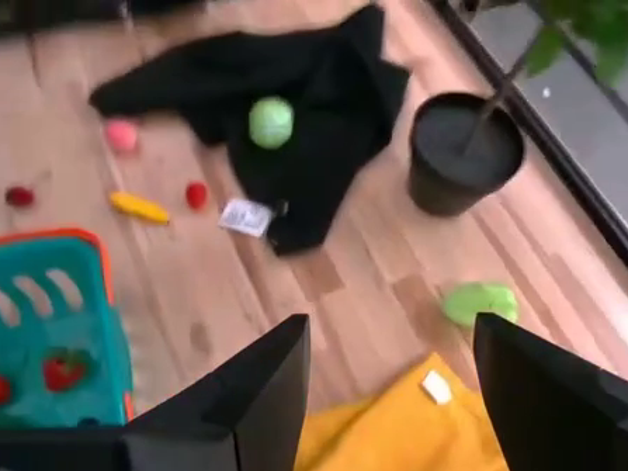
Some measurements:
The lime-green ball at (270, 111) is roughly 2 inches across.
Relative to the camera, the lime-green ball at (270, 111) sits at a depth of 20 inches.
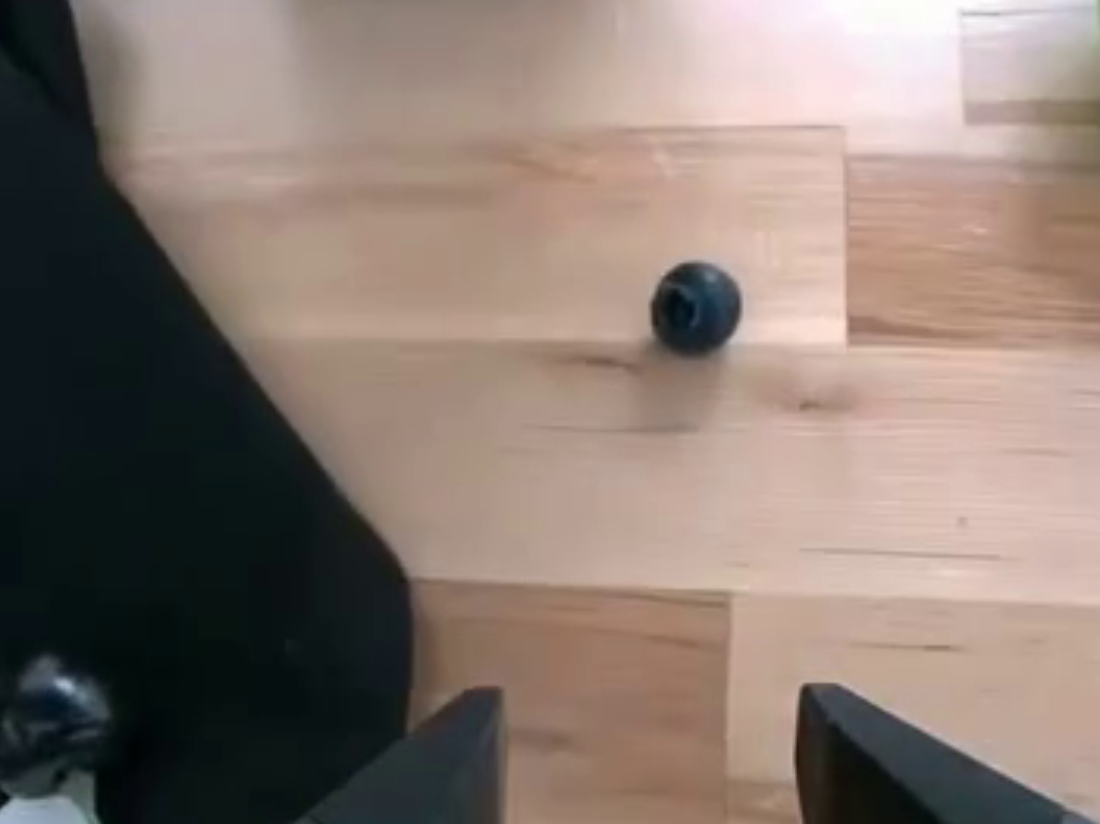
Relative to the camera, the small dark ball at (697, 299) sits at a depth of 7 inches.
